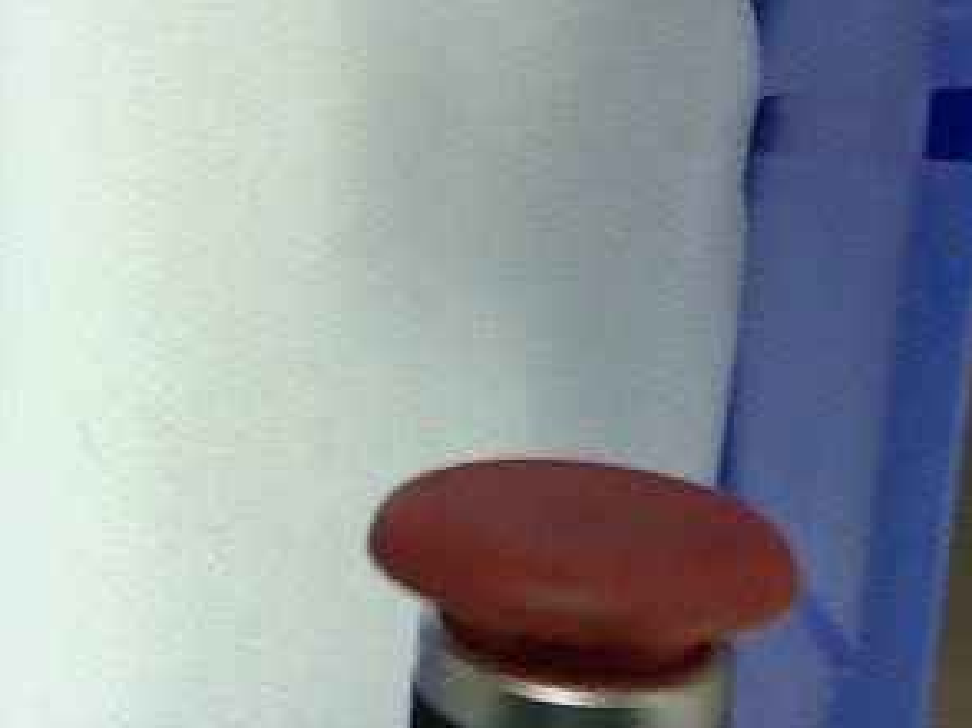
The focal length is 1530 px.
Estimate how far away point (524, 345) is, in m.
0.338
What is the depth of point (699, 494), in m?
0.165
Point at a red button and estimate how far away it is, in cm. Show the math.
Position in the image: (586, 574)
Edges: (373, 549), (793, 596)
Size in pixels = √((793 − 373)² + (596 − 549)²) = 423 px
Actual size ≈ 4.2 cm
Distance from the camera = focal length × actual size / size in pixels = 1530 × 4.2 / 423 = 15.2 cm
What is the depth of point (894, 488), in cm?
22.8
